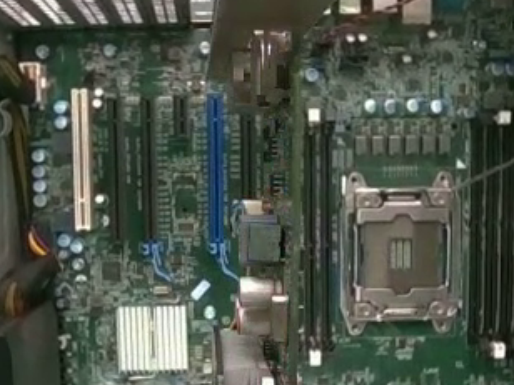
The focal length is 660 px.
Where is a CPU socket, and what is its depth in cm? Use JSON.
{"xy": [398, 230], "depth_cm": 41.1}
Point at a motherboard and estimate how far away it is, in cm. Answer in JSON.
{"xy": [419, 185], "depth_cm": 41.1}
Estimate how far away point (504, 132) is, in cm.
40.6
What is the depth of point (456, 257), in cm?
41.5
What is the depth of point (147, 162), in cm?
40.8
